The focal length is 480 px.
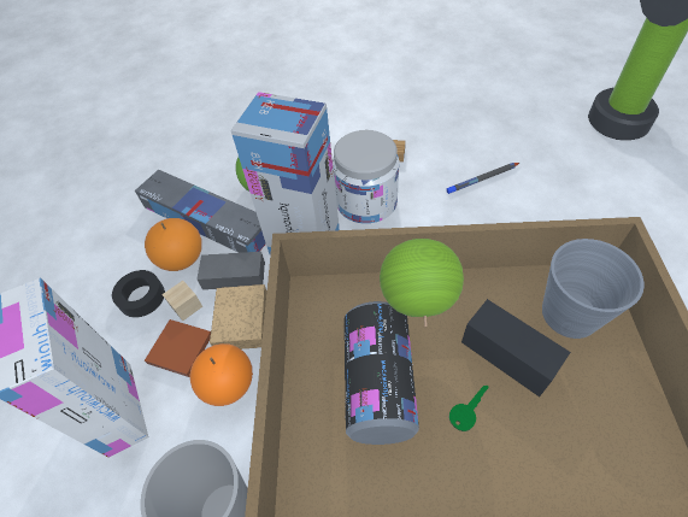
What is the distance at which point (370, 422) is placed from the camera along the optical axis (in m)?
0.406

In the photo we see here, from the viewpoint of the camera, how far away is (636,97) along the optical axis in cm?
64.1

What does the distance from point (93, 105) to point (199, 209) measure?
36.5cm

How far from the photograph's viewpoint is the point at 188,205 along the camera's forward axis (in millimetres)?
608

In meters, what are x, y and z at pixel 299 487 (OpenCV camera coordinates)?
(-0.040, 0.208, 0.438)

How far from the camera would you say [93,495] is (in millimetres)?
449

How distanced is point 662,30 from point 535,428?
1.647 feet

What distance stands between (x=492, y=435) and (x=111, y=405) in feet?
1.133

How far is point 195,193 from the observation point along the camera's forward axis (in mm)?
619

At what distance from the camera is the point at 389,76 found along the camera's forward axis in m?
0.806

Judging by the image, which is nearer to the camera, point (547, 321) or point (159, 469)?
point (159, 469)

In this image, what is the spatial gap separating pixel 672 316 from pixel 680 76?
0.535 meters

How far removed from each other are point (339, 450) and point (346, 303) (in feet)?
0.527

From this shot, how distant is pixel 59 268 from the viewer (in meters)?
0.606

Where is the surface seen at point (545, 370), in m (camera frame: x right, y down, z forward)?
(0.189, 0.105, 0.443)

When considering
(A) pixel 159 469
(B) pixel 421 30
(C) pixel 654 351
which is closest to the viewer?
(A) pixel 159 469

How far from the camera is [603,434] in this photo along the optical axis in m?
0.448

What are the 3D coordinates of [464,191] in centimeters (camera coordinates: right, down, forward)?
(16.5, -9.2, 64.3)

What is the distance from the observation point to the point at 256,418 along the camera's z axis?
1.329 ft

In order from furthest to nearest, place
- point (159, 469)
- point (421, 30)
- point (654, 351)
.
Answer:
point (421, 30) → point (654, 351) → point (159, 469)

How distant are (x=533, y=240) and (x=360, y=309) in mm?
212

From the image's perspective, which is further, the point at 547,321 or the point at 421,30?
the point at 421,30
